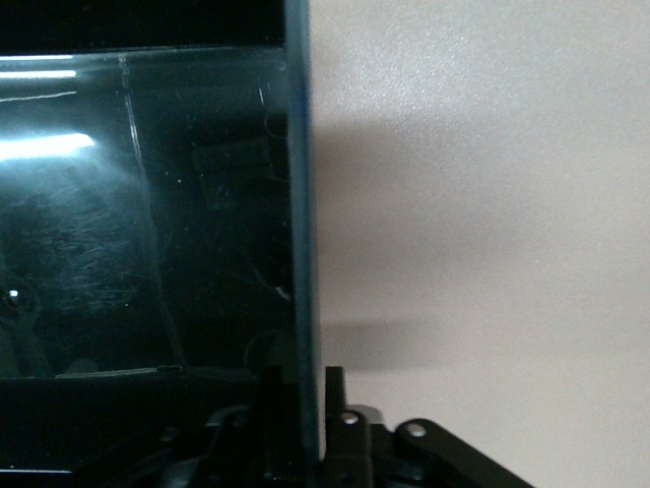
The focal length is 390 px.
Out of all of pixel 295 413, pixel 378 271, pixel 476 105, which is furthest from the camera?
pixel 378 271

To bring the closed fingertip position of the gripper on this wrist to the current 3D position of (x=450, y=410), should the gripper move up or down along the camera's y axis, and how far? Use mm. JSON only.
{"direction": "down", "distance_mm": 24}

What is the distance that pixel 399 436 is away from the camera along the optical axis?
4.22 inches

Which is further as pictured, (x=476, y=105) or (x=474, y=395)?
(x=474, y=395)

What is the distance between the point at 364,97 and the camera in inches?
6.27

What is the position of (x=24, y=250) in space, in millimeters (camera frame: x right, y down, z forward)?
(-138, 2, 177)

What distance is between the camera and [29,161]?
0.163m

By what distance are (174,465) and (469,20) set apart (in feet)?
0.585

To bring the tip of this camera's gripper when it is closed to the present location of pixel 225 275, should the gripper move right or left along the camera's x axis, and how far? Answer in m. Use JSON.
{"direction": "left", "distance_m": 0.035}

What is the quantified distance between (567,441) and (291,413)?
0.158m

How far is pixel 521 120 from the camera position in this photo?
158 millimetres

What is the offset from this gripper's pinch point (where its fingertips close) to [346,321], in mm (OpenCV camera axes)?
(20, -23, 25)

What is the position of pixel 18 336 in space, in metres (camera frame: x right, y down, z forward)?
(-0.151, 0.044, 0.191)

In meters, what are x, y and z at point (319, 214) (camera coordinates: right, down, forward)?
(-0.004, -0.014, 0.175)

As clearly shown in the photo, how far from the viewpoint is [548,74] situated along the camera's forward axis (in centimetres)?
15.2

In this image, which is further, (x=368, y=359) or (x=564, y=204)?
(x=368, y=359)

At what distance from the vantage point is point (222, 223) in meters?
0.171

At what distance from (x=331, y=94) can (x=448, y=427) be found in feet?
0.577

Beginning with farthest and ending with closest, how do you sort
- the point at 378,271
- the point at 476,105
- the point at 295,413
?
the point at 378,271, the point at 476,105, the point at 295,413

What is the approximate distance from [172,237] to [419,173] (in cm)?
11.1

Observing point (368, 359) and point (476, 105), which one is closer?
point (476, 105)

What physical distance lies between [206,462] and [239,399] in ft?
0.351

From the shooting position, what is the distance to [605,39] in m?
0.147

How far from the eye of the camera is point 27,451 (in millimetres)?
200

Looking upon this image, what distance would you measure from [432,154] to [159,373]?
6.47 inches

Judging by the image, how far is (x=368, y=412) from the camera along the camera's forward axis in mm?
161

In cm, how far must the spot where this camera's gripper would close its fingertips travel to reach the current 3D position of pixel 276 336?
3.1
